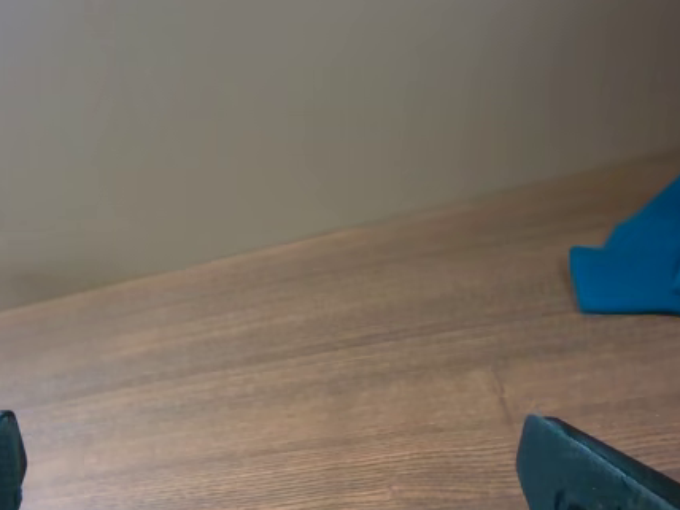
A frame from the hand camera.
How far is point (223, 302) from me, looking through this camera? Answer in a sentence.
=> Point (223, 302) has a depth from the camera of 0.539 meters.
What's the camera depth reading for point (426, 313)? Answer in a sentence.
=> Measured from the camera, point (426, 313) is 0.443 meters away.
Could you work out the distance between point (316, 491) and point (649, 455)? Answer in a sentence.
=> Measured in 3D, the distance from point (316, 491) to point (649, 455) is 0.180 meters.
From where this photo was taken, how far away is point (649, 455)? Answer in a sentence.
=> Point (649, 455) appears at a camera distance of 0.289 meters.
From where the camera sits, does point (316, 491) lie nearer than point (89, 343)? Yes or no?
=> Yes
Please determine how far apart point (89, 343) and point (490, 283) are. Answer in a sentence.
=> The straight-line distance between point (89, 343) and point (490, 283) is 0.406 meters.
